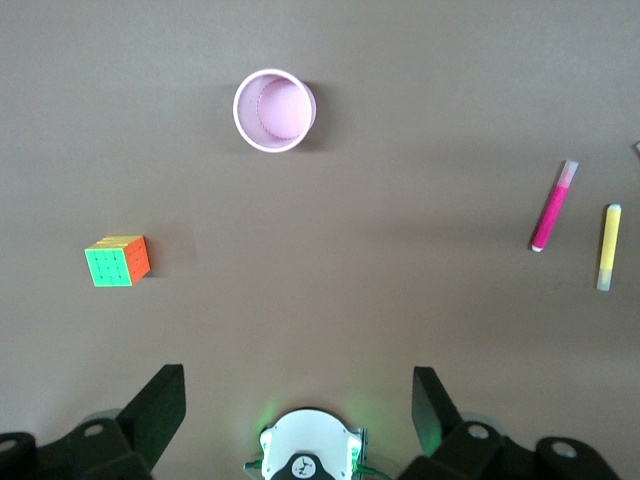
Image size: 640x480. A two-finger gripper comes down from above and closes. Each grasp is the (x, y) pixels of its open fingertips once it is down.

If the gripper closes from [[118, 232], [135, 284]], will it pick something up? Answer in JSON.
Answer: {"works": true}

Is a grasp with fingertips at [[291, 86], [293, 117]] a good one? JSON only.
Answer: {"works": false, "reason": "too_narrow"}

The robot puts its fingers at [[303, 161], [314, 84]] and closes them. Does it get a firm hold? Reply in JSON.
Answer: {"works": false, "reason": "slips"}

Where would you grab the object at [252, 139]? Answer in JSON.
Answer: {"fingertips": [[295, 153], [306, 75]]}

